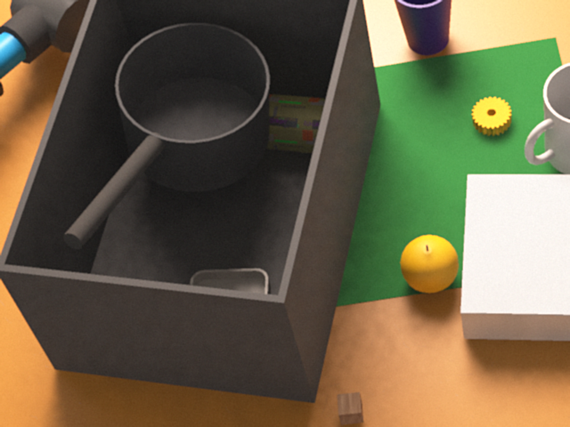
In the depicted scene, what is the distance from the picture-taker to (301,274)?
1.558m

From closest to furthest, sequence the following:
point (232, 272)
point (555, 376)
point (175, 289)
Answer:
point (175, 289)
point (555, 376)
point (232, 272)

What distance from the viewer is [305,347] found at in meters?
1.607

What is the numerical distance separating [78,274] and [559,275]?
505 millimetres

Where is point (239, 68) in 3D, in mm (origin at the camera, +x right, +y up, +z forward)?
(-53, 167, 1808)

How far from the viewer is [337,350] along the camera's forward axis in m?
1.713

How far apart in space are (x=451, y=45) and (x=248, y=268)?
38.8 centimetres

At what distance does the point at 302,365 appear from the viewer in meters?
1.607

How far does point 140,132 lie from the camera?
1697mm

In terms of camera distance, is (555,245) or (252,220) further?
(252,220)

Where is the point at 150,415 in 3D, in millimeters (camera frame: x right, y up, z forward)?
(-147, -221, 1704)

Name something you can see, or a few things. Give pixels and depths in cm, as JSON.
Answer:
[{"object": "pot", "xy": [186, 104], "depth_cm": 182.2}, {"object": "gear", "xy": [492, 116], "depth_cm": 184.8}]

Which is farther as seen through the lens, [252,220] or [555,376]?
[252,220]

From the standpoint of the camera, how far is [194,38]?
5.869 ft

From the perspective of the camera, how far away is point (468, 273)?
5.484 feet

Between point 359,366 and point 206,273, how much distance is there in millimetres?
208

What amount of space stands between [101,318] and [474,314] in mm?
390

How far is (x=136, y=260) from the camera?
71.30 inches
